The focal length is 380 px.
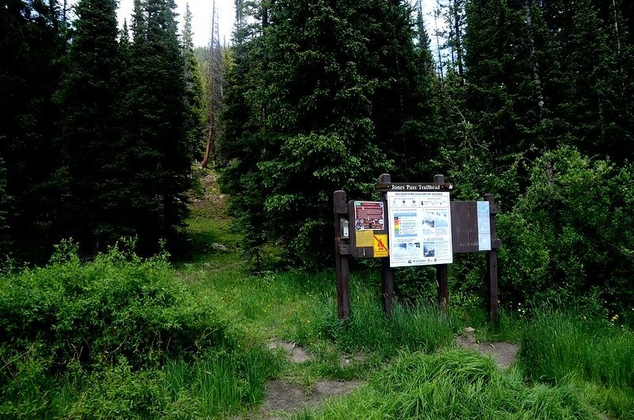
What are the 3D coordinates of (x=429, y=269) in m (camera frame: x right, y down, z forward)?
(2.19, 1.16, 7.47)

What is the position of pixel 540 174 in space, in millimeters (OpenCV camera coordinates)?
(4388, -691, 7543)

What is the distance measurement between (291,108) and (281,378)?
7.14 meters

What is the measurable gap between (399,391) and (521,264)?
427 centimetres

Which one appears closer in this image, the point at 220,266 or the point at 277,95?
the point at 277,95

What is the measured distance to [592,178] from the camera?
6.56 metres

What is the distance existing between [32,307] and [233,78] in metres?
19.5

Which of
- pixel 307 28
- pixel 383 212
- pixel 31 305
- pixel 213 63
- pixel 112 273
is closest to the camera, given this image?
pixel 31 305

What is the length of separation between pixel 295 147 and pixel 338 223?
4.11 metres

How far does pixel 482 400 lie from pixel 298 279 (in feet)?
21.5

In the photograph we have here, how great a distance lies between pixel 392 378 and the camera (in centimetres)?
377

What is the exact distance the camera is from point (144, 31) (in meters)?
25.9

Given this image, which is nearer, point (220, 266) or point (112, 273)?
point (112, 273)

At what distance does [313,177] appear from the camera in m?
9.55

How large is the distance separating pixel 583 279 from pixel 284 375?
5.42 metres

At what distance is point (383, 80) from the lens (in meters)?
12.6

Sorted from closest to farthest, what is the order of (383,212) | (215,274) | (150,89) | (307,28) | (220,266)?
(383,212)
(307,28)
(215,274)
(220,266)
(150,89)

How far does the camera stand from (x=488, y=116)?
1734cm

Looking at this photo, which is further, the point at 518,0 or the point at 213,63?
the point at 213,63

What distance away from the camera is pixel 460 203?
6.38 meters

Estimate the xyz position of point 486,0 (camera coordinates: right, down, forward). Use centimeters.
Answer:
(1023, -1267, 2327)

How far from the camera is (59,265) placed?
457 centimetres

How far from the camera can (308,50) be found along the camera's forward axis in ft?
30.8
